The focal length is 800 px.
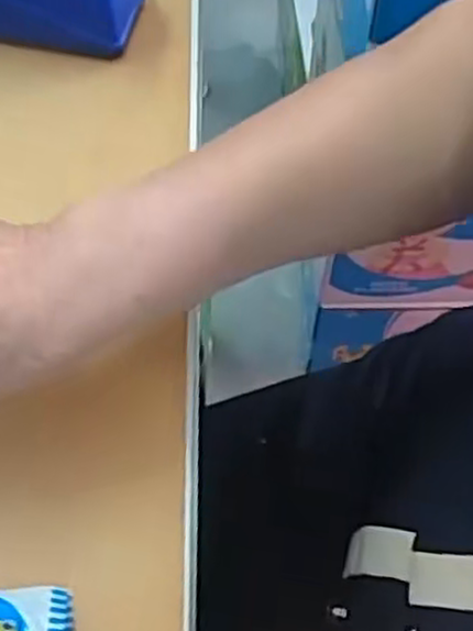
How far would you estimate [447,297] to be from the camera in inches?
33.65

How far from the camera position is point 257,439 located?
1.766ft

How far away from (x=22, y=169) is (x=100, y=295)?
0.187 m

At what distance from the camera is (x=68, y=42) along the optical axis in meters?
0.466

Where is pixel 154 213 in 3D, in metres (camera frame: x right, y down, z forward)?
(-0.033, -0.040, 0.315)

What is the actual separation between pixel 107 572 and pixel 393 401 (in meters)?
0.220

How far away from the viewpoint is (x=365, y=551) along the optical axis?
1.417ft

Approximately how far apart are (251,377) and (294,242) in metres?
0.708

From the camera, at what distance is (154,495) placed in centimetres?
37.0

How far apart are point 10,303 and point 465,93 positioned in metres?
0.207

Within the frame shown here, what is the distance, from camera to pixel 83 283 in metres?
0.299

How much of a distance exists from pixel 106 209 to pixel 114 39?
0.178 metres

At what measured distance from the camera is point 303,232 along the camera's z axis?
13.71 inches

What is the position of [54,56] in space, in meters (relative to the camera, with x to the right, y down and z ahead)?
(-0.109, -0.155, 0.474)

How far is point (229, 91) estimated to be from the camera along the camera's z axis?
4.089 feet

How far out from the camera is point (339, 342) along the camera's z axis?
940 mm

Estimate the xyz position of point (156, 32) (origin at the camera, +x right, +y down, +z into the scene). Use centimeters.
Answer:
(-4.8, -16.9, 47.5)
